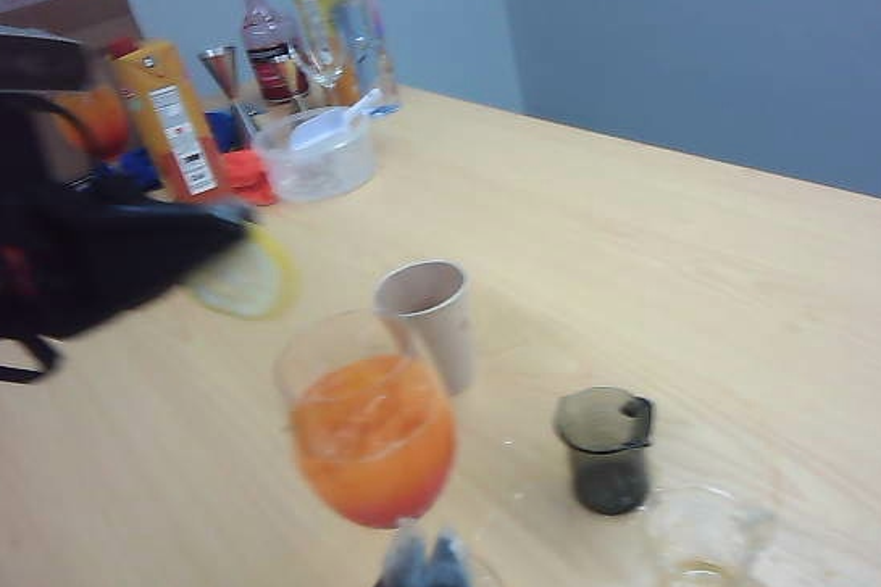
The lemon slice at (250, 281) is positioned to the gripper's left.
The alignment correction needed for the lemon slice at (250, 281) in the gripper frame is 9.9 cm left and 8.5 cm down.
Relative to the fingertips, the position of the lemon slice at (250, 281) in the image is higher.
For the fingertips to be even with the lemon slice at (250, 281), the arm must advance 19.6 cm.
